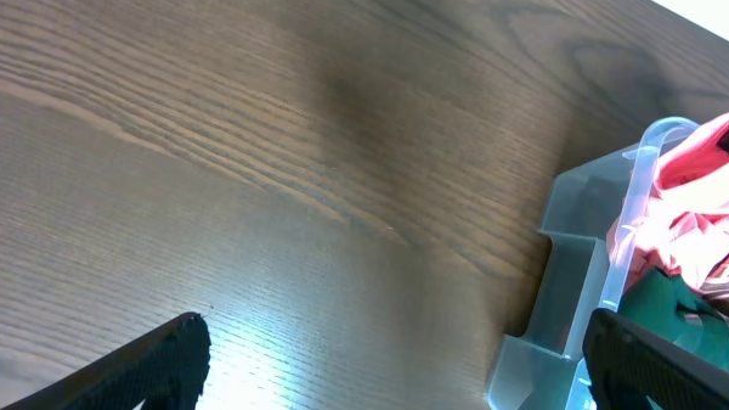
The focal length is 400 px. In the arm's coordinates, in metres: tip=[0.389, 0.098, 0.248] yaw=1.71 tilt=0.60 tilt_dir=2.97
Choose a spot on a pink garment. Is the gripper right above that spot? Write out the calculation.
Pink garment: at (713, 184)
Going straight down, the gripper lands at: (323, 263)
Offset right in the picture ≈ 0.229 m
Offset up in the picture ≈ 0.057 m
Picture right, in the arm's axes = (cos(yaw), sin(yaw)) = (cos(1.71), sin(1.71)) = (-0.139, 0.990)
Picture up, in the arm's axes = (-sin(yaw), cos(yaw)) = (-0.990, -0.139)
Move = offset right * picture right + offset up * picture up = 0.229 * (-0.139, 0.990) + 0.057 * (-0.990, -0.139) = (-0.088, 0.219) m
New position = tip + move = (0.389, 0.098) + (-0.088, 0.219) = (0.301, 0.317) m
Length of the move = sqrt((-0.088)^2 + 0.219^2) = 0.236 m
Lined up (within 0.02 m)? 0.236 >= 0.02, so no
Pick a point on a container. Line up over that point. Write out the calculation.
Container: at (540, 380)
Going straight down, the gripper lands at: (323, 263)
Offset right in the picture ≈ 0.168 m
Offset up in the picture ≈ -0.088 m
Picture right, in the arm's axes = (cos(yaw), sin(yaw)) = (cos(1.71), sin(1.71)) = (-0.139, 0.990)
Picture up, in the arm's axes = (-sin(yaw), cos(yaw)) = (-0.990, -0.139)
Move = offset right * picture right + offset up * picture up = 0.168 * (-0.139, 0.990) + (-0.088) * (-0.990, -0.139) = (0.064, 0.179) m
New position = tip + move = (0.389, 0.098) + (0.064, 0.179) = (0.453, 0.277) m
Length of the move = sqrt(0.064^2 + 0.179^2) = 0.190 m
Lined up before the move (within 0.02 m)? 0.190 >= 0.02, so no
